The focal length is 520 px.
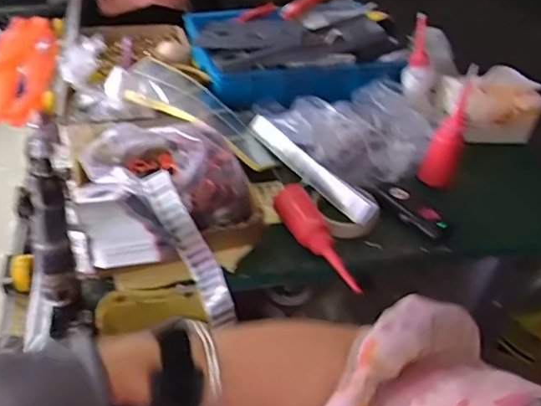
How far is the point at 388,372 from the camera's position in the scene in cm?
33.3

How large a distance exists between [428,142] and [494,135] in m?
0.157

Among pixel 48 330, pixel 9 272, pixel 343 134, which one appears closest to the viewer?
pixel 48 330

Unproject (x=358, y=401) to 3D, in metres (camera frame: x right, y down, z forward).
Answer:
(0.053, 0.122, 0.325)

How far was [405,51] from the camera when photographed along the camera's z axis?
3.067 feet

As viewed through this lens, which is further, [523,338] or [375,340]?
[523,338]

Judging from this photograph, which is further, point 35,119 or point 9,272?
point 9,272

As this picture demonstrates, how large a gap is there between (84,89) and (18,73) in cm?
43.9

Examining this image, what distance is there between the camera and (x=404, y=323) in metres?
0.339

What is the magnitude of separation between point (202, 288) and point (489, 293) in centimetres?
48.8

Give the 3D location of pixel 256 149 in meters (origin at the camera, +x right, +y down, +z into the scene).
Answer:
(-0.023, -0.082, 0.798)

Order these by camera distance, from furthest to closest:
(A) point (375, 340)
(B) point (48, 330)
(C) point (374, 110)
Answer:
(C) point (374, 110) > (B) point (48, 330) > (A) point (375, 340)

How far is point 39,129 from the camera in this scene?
1.641ft

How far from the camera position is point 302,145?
749 mm

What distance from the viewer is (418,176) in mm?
811

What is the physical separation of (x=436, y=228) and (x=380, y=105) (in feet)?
0.770

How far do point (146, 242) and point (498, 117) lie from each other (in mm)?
612

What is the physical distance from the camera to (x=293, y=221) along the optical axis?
677 mm

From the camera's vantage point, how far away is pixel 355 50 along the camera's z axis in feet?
3.002

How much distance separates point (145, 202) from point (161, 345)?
26.8 cm

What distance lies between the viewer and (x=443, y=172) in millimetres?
790

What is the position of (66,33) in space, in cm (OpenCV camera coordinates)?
(-47.1, -39.0, 116.3)

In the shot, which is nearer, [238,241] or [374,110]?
[238,241]
